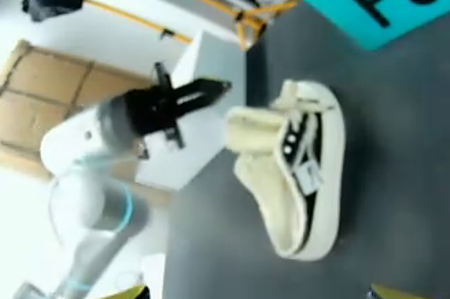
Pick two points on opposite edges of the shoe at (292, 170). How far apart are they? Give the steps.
True size ≈ 14.0 cm
Edges: (233, 170), (342, 170)
Size in pixels = 342 - 233 = 109 px
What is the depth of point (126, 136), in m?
0.36
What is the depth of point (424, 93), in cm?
28.3
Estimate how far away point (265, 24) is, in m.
2.32
